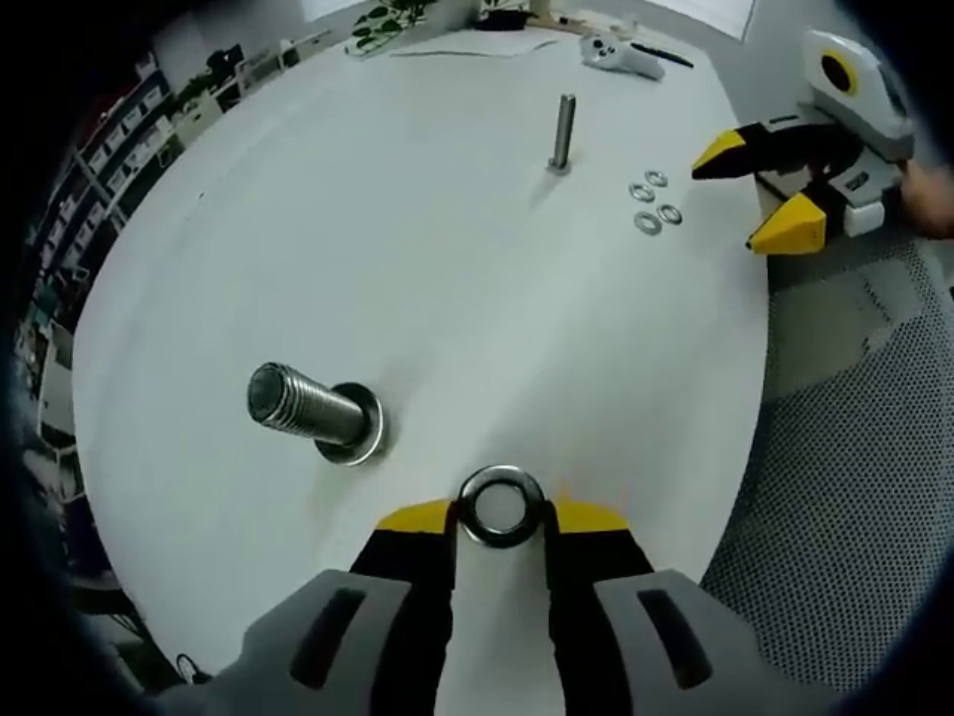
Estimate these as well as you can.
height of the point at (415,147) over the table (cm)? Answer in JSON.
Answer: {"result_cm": 0.0}
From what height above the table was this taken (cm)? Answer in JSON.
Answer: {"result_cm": 13.7}
